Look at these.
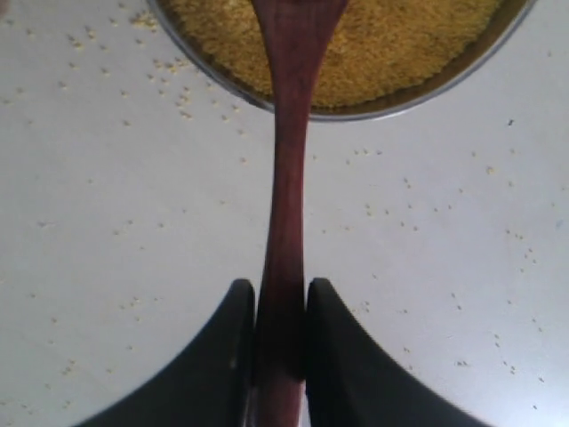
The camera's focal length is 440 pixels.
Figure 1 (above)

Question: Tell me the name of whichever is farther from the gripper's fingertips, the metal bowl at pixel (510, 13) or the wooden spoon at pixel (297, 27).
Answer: the metal bowl

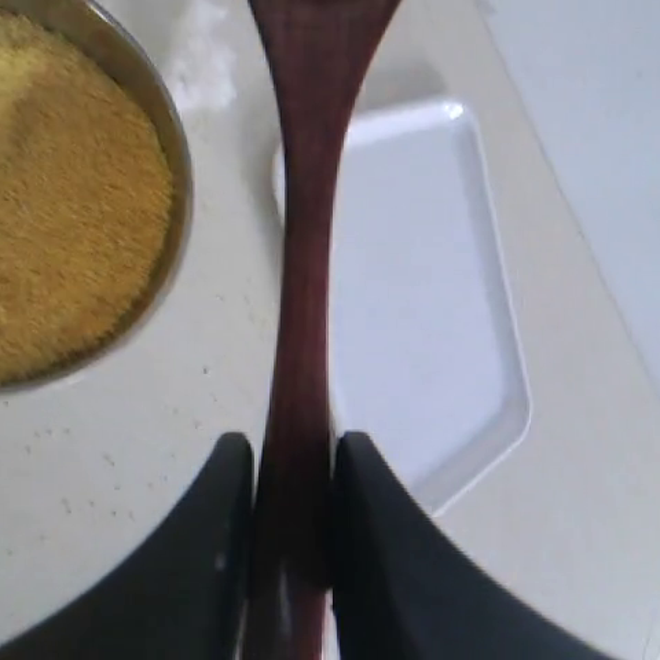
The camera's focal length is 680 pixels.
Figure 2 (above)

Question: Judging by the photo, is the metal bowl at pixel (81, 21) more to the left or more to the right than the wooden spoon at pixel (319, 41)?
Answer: left

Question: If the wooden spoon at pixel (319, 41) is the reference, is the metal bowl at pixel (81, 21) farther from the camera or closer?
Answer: farther

